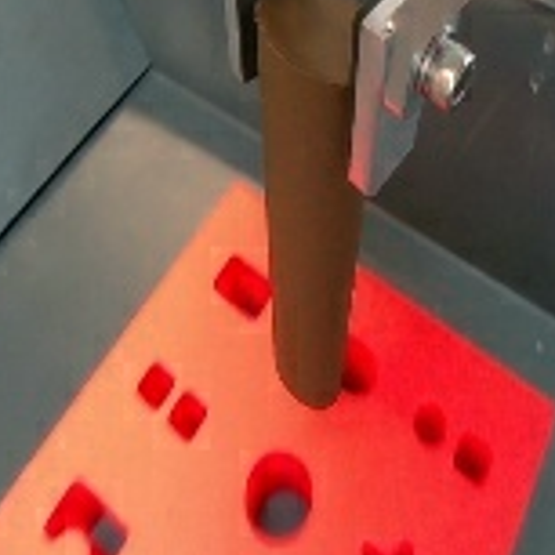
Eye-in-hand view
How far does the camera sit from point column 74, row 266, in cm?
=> Roughly 43.2 centimetres.
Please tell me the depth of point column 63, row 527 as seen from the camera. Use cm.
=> Maybe 31.8 centimetres.
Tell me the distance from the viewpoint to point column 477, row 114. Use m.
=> Estimated at 0.355 metres.
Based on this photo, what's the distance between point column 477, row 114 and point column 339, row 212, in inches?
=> 9.2 inches or so.
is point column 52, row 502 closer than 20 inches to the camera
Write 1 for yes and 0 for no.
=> 1
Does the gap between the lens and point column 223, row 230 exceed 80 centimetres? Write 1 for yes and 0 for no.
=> 0
